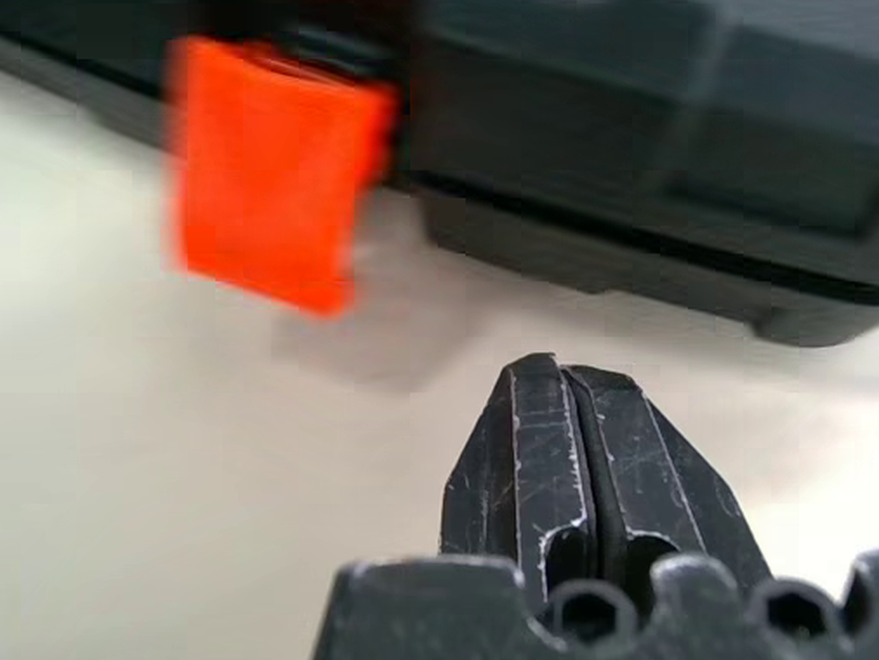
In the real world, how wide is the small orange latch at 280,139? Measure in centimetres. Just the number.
3
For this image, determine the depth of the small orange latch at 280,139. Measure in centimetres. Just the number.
10
